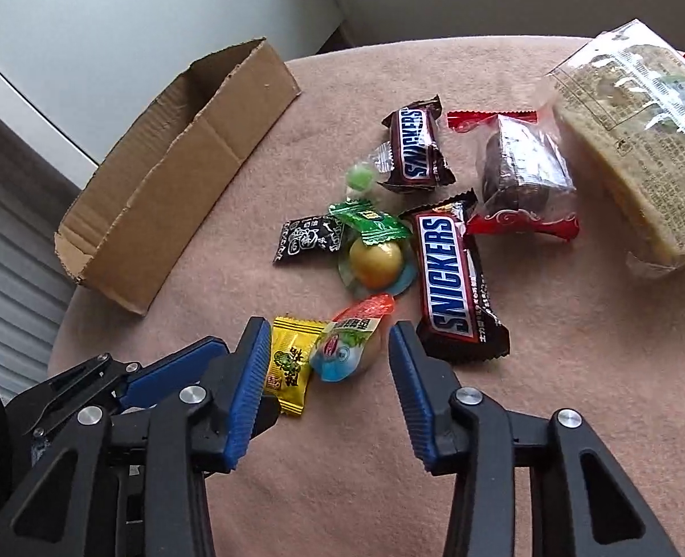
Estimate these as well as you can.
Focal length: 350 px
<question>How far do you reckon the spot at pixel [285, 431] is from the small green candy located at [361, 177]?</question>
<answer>13.9 cm</answer>
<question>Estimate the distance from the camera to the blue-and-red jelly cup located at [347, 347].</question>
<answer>13.8 cm</answer>
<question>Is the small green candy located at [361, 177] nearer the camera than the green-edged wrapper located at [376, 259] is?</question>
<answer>no</answer>
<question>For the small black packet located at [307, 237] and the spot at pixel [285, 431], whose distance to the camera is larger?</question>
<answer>the small black packet located at [307, 237]</answer>
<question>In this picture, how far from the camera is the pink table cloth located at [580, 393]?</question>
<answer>10.8 cm</answer>
